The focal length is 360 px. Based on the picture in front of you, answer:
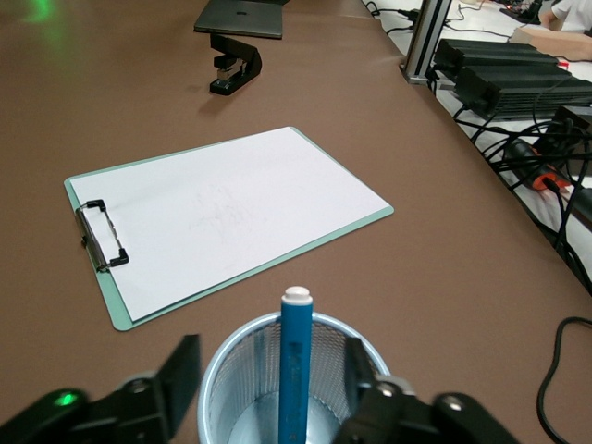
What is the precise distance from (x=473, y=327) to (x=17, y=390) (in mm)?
348

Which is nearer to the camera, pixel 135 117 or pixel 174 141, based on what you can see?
pixel 174 141

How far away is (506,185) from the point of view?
1.655ft

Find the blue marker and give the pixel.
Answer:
[296,376]

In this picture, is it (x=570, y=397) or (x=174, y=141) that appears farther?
(x=174, y=141)

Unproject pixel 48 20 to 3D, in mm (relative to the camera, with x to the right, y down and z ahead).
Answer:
(-551, -448, 784)

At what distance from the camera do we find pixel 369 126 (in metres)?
0.572

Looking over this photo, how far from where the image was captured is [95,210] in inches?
14.14

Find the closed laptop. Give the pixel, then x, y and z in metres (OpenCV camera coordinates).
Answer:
[242,17], at (-0.145, -0.541, 0.930)

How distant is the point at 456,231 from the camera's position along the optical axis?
0.404 meters

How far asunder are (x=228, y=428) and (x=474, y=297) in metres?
0.249

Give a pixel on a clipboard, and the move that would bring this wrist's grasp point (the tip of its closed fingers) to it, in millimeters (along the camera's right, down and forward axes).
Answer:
[222,217], offset (-69, -66, 212)

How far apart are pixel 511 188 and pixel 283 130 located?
0.331 meters

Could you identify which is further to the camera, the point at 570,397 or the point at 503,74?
the point at 503,74

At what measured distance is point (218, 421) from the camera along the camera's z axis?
182 millimetres

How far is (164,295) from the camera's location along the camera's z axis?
0.297 meters

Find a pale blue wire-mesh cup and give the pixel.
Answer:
[240, 384]

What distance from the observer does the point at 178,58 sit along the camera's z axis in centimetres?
70.0

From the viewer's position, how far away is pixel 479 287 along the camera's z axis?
346 mm

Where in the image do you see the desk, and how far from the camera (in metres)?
(444, 268), 0.359 metres

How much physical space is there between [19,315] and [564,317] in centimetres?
46.7

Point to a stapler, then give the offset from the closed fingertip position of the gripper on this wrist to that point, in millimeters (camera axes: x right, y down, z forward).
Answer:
(233, 70), offset (-101, -324, 452)

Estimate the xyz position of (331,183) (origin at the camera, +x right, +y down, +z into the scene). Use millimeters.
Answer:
(41, -49, 443)
